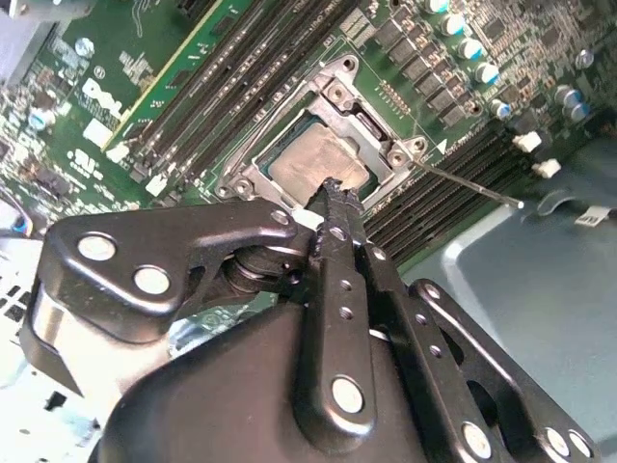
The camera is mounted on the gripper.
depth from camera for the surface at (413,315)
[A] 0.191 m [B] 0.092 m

B

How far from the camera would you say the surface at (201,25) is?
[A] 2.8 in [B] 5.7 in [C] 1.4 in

B

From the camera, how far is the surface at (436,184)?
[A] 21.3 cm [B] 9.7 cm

A

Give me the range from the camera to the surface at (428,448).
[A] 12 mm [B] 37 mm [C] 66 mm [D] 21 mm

C

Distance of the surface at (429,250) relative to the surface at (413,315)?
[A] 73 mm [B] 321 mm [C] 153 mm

C

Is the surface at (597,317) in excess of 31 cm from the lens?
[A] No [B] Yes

A

